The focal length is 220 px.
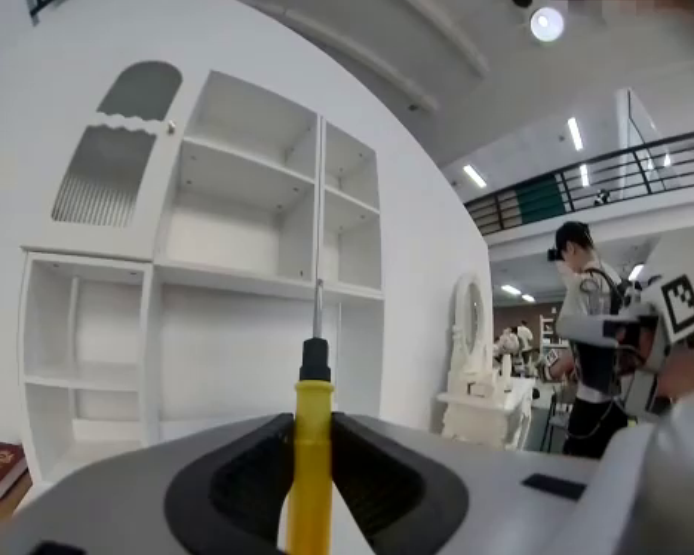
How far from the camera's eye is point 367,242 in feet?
2.870

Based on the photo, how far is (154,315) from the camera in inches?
16.37

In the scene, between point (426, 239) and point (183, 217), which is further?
point (426, 239)

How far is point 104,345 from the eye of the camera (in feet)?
1.314

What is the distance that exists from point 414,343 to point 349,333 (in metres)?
0.522

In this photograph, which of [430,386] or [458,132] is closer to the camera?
[430,386]

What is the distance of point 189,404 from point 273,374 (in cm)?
31.4

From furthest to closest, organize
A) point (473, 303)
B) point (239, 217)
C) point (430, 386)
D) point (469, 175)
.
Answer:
point (469, 175)
point (473, 303)
point (430, 386)
point (239, 217)

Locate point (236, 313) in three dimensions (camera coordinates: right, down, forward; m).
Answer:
(-0.375, 0.120, 0.694)

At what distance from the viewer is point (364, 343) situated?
0.821m

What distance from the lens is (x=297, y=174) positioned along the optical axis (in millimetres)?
631

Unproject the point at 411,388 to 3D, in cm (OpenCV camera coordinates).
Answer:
(37.9, 60.9, 116.6)

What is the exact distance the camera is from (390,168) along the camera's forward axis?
1.363m

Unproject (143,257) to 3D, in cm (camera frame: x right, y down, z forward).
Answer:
(-38.8, -5.1, 32.7)

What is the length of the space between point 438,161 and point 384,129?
14.195 ft

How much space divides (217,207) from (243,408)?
71.2 cm

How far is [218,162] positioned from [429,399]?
62.03 inches

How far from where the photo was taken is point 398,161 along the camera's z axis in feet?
4.737

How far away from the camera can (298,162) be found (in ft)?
2.569

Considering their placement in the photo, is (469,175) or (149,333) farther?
(469,175)

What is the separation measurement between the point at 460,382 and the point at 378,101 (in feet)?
6.711

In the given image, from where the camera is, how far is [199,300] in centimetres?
62.2

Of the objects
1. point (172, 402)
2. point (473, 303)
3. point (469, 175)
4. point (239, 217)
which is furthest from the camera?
point (469, 175)
